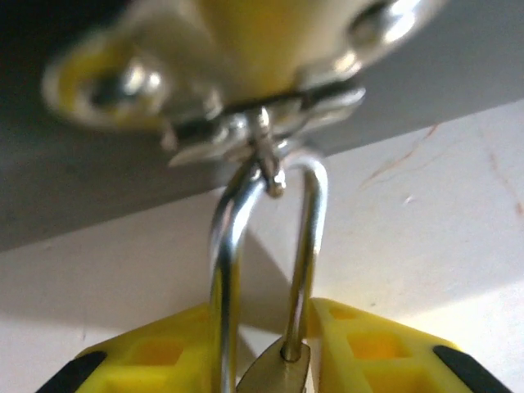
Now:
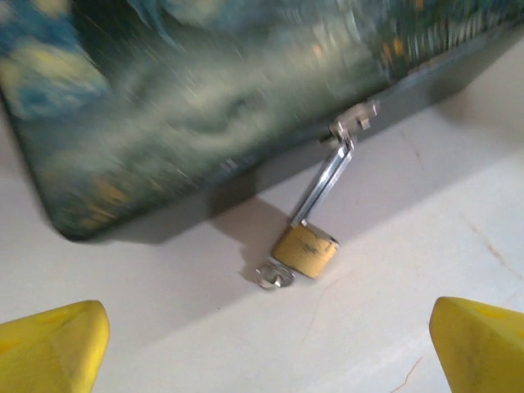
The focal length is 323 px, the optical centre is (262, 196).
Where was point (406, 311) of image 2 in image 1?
out of view
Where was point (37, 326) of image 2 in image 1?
on the gripper
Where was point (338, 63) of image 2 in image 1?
out of view
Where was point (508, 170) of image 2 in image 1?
out of view
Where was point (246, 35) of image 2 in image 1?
out of view
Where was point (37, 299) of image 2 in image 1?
out of view
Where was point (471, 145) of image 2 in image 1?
out of view
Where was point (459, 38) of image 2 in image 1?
out of view
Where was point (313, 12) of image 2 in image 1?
out of view
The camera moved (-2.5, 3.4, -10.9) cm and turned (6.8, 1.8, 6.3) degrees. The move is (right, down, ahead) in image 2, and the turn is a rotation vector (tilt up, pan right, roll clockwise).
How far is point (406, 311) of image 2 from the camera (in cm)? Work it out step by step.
Same point in image 1: out of view, so can't triangulate
Depth ≈ 18.8 cm
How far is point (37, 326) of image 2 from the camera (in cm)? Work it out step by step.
Same point in image 1: it moves with the camera, so can't triangulate
Depth ≈ 7.5 cm
